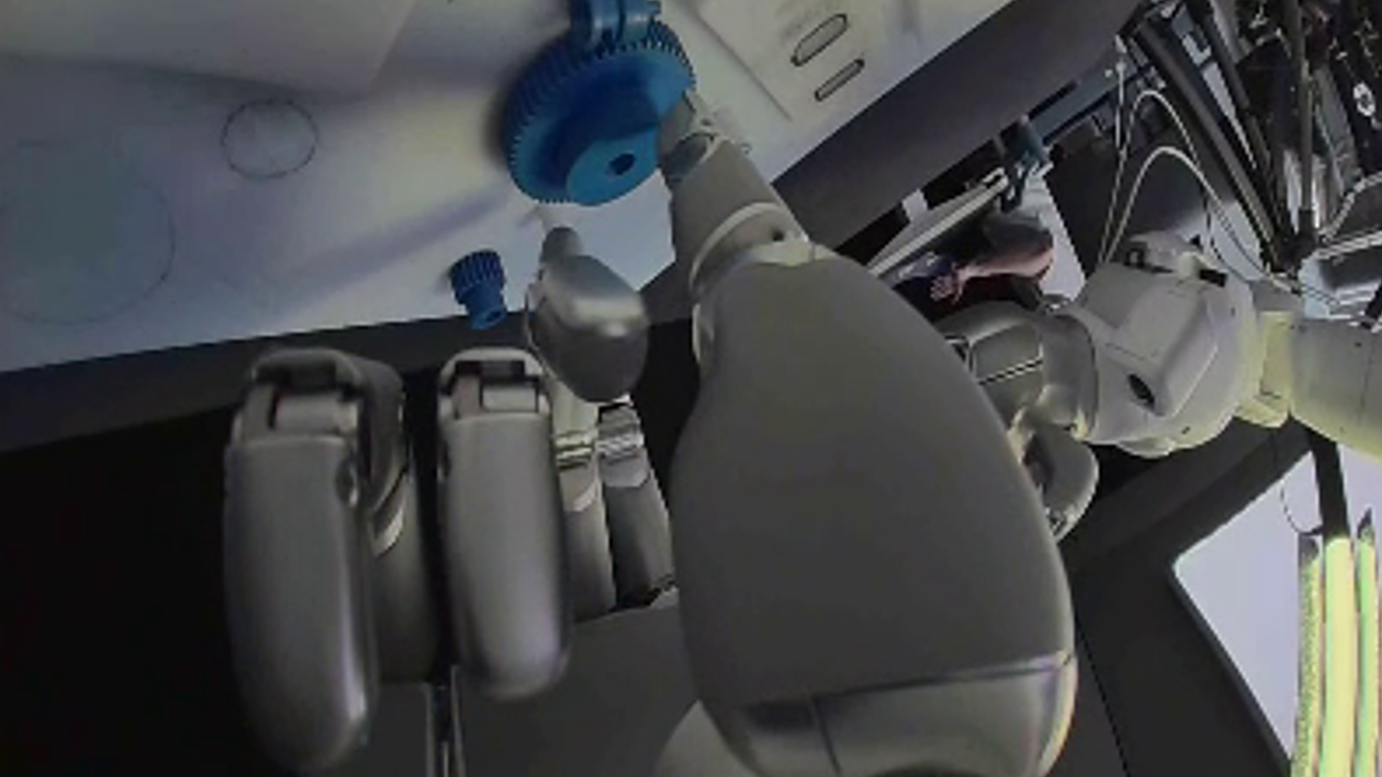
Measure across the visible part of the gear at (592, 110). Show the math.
Physical span ≈ 5.7 cm
Edges: (537, 202), (657, 5)
Apparent span = √((657 - 537)² + (202 - 5)²) = 231 px
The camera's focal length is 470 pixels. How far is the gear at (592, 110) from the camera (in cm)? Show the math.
Distance from the camera = focal length × physical span / apparent span = 470 × 5.7 / 231 = 11.6 cm
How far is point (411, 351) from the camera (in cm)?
23.2
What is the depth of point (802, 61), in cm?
15.9
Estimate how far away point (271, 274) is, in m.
0.111
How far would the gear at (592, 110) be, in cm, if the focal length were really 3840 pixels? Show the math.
Distance from the camera = focal length × physical span / apparent span = 3840 × 5.7 / 231 = 94.8 cm
